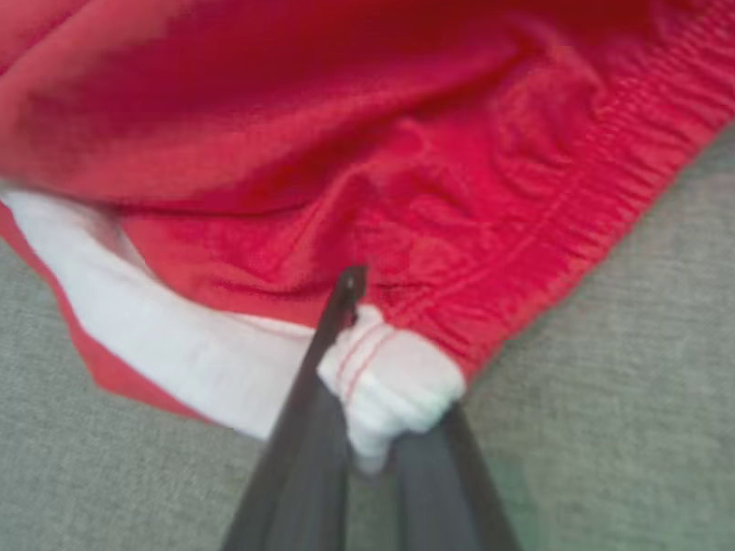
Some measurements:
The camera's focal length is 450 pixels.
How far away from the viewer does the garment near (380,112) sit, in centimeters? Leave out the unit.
9.8
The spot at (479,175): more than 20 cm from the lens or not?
no
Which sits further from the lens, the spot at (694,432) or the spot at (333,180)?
spot at (333,180)
